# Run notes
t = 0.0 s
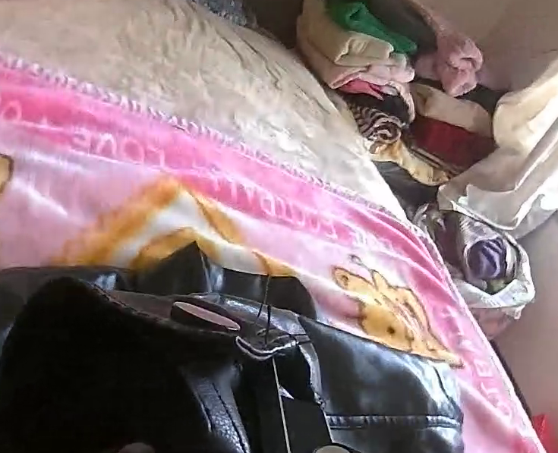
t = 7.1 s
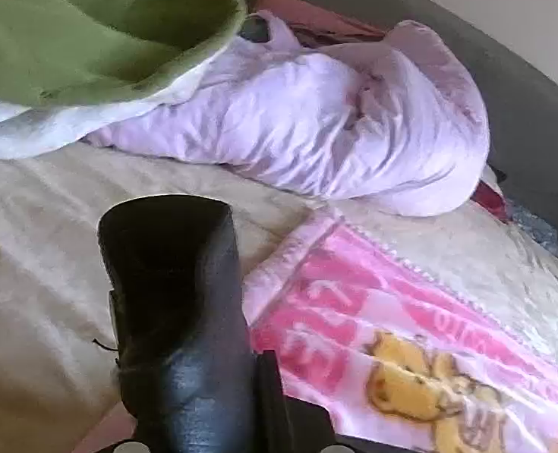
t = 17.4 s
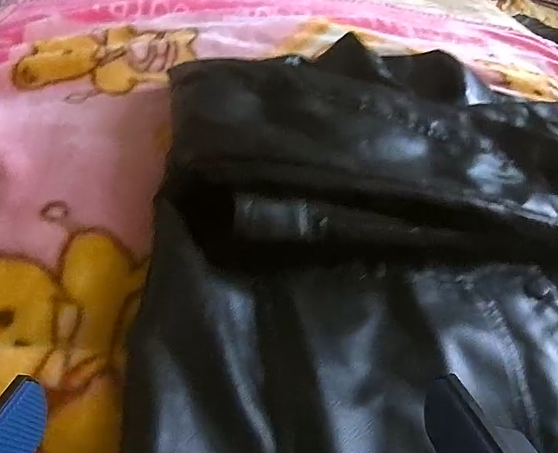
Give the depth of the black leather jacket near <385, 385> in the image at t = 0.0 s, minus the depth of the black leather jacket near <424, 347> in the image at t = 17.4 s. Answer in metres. 0.129 m
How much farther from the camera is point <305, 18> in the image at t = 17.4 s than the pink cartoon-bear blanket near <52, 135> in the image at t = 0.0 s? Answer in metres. 0.162 m
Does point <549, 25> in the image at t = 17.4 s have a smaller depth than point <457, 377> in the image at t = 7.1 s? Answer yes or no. No
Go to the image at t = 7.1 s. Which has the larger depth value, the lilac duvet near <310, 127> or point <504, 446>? The lilac duvet near <310, 127>
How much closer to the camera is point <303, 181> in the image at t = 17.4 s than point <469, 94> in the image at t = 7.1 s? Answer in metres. 0.840 m
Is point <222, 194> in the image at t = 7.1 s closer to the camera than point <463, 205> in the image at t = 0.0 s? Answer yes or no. Yes
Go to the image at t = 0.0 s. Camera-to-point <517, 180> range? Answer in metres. Around 1.739 m
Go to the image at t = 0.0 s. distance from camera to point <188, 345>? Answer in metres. Around 0.116 m
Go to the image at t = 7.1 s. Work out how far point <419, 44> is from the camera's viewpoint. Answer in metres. Around 1.286 m
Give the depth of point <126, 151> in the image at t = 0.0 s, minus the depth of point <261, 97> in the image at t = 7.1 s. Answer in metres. -0.175 m
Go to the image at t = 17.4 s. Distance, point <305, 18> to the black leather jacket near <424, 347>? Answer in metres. Around 0.516 m
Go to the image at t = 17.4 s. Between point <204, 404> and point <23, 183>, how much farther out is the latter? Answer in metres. Around 0.107 m
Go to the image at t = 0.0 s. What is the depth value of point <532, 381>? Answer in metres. Around 1.641 m
